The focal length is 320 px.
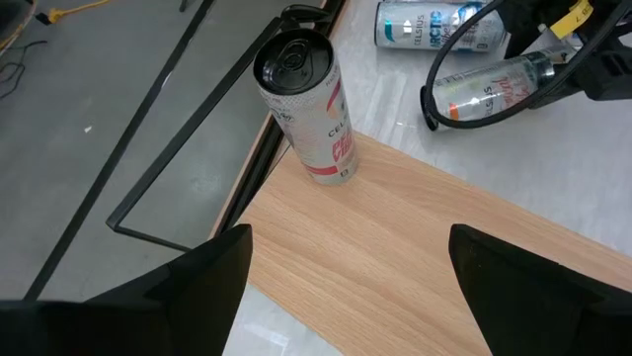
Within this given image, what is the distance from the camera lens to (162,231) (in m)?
1.34

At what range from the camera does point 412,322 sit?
271 millimetres

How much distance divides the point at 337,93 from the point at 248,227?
0.14 m

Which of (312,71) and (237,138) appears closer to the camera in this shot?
(312,71)

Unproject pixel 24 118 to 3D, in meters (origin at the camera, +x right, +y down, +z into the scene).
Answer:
(-1.642, -0.350, 1.762)

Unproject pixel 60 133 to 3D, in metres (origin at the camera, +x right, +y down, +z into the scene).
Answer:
(-1.358, -0.247, 1.663)

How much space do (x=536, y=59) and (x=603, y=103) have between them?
103mm

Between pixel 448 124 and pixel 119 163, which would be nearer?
pixel 448 124

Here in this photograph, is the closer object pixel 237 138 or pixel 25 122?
pixel 237 138

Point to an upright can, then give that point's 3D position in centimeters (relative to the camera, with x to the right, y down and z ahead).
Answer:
[307, 107], at (-0.7, -4.8, 20.8)

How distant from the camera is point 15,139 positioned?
1713 mm

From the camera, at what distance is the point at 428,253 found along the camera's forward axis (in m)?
0.29

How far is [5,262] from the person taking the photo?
1.43m

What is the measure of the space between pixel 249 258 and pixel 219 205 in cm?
129.8

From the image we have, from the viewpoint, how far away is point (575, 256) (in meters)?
0.27

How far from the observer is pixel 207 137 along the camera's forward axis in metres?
1.48

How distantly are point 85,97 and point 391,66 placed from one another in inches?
75.36

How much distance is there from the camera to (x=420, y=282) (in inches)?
11.15
